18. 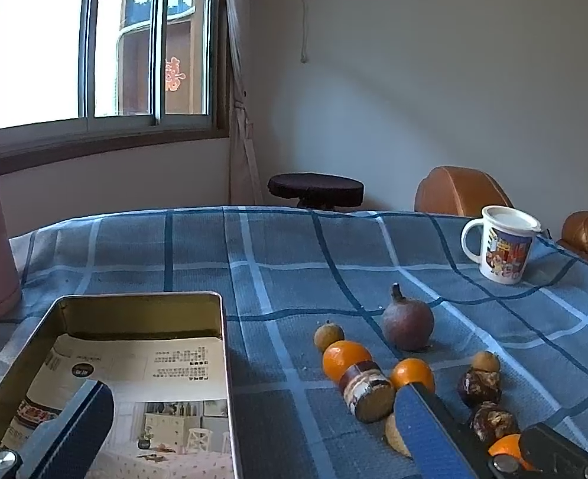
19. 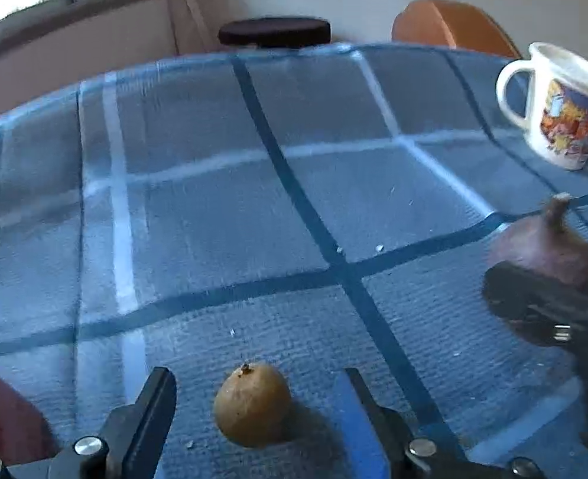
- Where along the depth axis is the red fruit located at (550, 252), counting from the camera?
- Approximately 10.0 centimetres.
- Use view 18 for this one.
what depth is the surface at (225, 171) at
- I'd estimate 251.1 centimetres.
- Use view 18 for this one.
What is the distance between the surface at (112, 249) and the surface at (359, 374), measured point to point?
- They're about 34.2 centimetres apart.
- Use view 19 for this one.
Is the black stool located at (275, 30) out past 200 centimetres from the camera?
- no
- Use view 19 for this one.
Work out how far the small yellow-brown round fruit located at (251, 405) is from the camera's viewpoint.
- Estimated at 10.3 centimetres.
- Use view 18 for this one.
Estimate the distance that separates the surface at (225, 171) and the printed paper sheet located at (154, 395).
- ~238.9 centimetres
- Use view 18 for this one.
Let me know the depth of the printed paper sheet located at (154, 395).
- Around 22.8 centimetres.
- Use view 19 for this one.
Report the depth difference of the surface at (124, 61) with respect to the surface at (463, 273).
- I'd say 136.9 centimetres.
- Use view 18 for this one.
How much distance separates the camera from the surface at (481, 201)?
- Estimated at 134.1 centimetres.
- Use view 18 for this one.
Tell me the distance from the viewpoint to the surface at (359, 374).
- Its depth is about 23.2 centimetres.
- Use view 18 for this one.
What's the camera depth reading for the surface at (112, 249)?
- About 41.9 centimetres from the camera.
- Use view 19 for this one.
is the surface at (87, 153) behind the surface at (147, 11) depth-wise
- no
